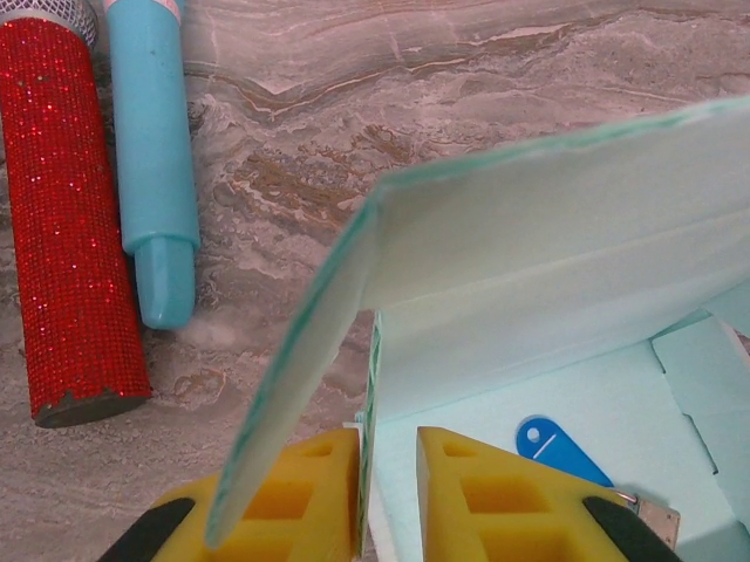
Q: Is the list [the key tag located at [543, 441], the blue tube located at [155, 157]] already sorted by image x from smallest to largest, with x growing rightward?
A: No.
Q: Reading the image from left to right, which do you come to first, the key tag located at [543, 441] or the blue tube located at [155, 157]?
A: The blue tube.
